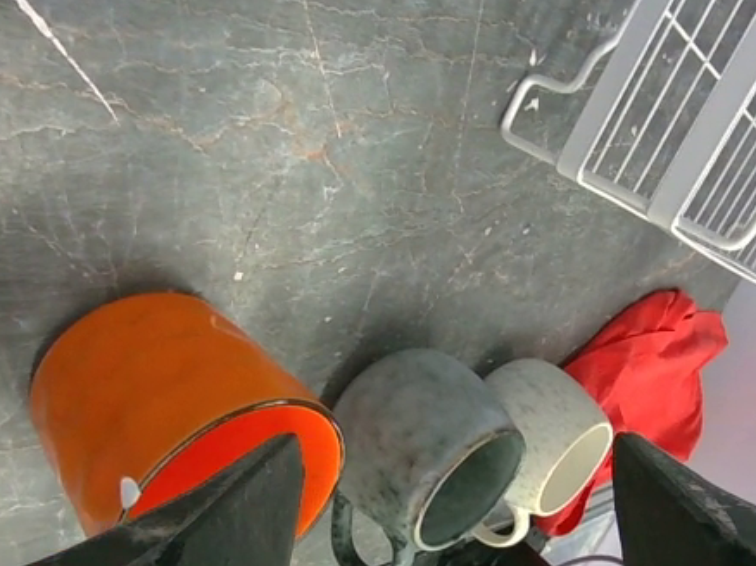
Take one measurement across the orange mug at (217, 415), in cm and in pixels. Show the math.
True size ≈ 10.6 cm
Edges: (31, 415), (330, 415)
Apparent size = 330 − 31 = 299 px
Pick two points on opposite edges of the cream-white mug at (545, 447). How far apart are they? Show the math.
True size ≈ 10.1 cm
Edges: (540, 515), (552, 365)
Apparent size = √((552 − 540)² + (515 − 365)²) = 150 px
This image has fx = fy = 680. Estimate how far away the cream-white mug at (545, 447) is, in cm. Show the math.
Distance = focal length × true size ÷ apparent size = 680 × 10.1 ÷ 150 = 45.8 cm
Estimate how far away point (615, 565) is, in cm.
98.5
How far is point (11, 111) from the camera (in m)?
0.20
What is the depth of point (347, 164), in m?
0.29
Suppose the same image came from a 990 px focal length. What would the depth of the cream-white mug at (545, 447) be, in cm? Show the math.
Distance = focal length × true size ÷ apparent size = 990 × 10.1 ÷ 150 = 66.7 cm
